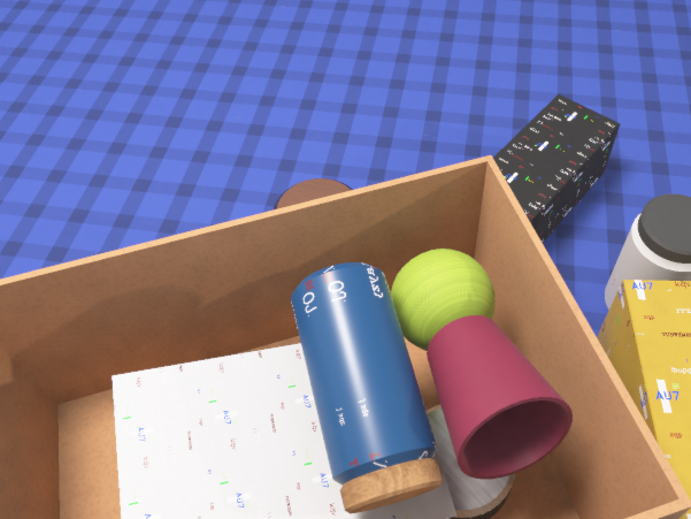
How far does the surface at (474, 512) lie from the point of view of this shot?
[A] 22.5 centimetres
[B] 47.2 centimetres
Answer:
B
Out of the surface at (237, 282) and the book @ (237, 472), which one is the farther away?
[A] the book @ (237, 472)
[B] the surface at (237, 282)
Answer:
B
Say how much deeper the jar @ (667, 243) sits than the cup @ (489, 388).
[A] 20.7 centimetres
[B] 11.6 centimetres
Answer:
B
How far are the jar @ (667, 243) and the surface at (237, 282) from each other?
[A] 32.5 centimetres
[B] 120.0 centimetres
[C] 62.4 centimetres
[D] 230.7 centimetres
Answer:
A
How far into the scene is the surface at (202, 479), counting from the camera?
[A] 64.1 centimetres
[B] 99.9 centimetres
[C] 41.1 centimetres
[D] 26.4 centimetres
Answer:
C
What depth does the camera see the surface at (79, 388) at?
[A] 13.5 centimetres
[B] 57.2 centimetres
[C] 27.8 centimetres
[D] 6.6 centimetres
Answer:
B
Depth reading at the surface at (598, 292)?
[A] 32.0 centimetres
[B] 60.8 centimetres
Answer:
B
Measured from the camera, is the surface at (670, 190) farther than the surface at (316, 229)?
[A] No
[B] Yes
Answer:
B
